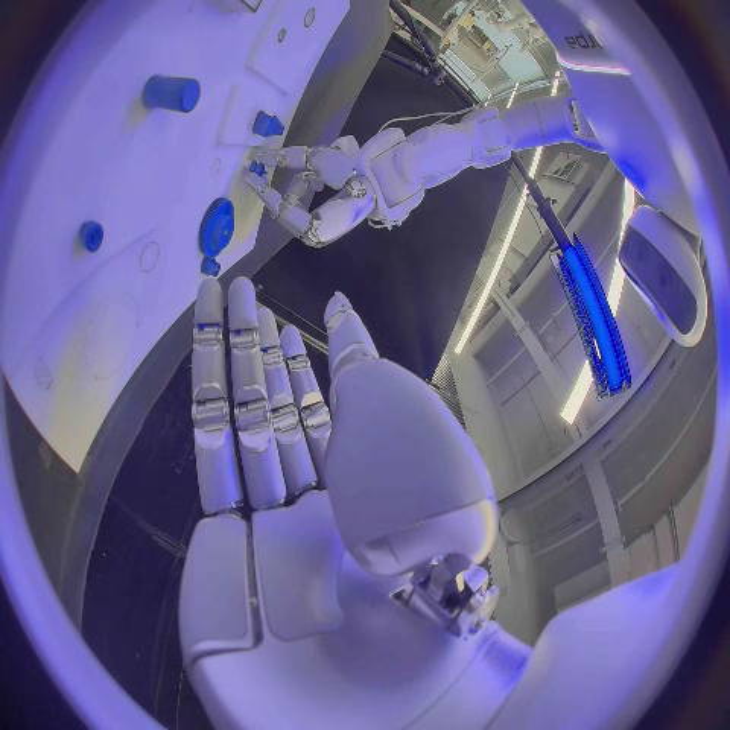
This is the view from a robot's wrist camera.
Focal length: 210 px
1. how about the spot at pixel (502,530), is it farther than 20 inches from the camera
yes
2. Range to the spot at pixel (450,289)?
approximately 40 inches
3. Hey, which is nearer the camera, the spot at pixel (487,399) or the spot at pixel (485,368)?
the spot at pixel (487,399)
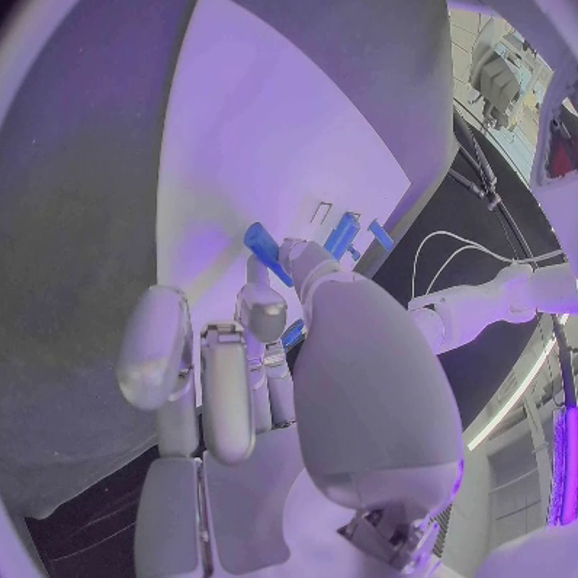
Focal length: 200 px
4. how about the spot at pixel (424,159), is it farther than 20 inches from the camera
no
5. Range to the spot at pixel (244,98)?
approximately 3 inches
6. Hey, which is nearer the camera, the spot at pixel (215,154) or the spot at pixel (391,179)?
the spot at pixel (215,154)
